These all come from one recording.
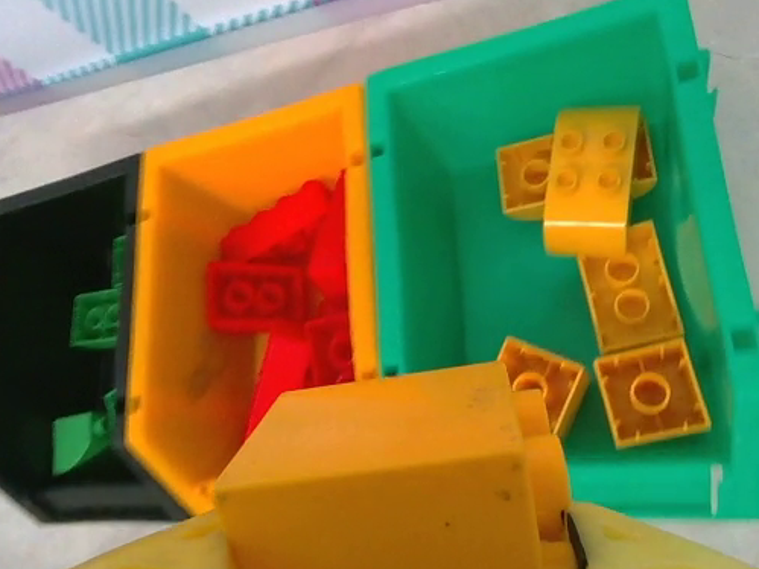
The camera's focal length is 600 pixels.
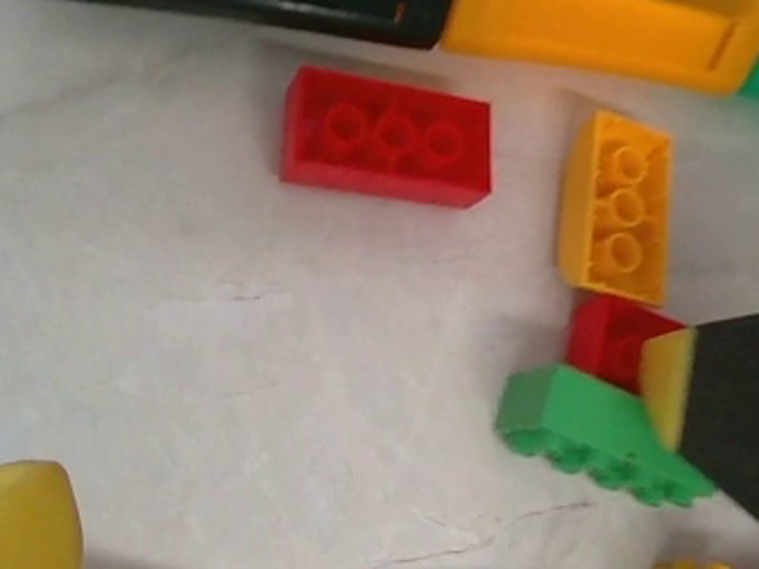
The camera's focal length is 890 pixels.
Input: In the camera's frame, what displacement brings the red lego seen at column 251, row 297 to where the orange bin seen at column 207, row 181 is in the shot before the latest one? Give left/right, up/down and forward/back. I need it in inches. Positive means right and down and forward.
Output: (-0.8, -2.3, -0.2)
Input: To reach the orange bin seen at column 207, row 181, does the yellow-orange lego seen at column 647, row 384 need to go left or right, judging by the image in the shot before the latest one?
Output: left
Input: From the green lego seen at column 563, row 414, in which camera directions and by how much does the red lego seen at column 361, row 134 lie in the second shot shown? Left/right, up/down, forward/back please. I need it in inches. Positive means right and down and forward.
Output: (-2.3, -3.2, +0.4)
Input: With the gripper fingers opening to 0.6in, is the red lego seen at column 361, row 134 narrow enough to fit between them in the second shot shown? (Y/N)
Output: N
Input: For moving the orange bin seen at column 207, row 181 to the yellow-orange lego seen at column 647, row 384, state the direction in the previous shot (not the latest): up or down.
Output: down
